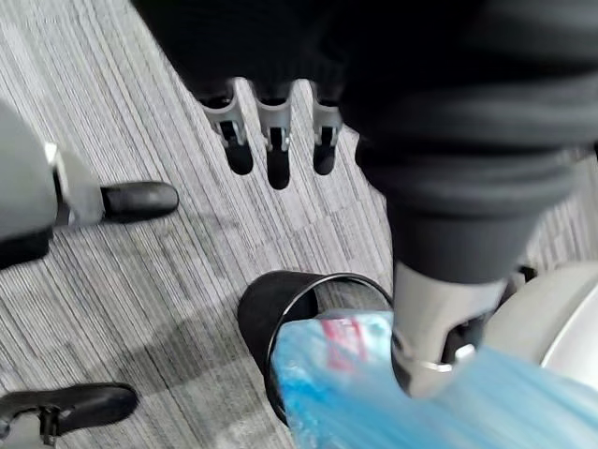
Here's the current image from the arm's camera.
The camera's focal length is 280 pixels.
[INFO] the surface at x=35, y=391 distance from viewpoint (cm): 44.2
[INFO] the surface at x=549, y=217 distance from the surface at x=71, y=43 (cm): 160.0
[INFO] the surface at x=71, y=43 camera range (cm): 48.4
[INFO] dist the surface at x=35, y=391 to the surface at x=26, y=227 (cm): 40.8
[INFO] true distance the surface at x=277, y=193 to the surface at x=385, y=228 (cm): 31.0
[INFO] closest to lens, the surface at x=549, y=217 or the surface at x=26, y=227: surface at x=26, y=227
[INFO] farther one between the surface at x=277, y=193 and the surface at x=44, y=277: surface at x=277, y=193
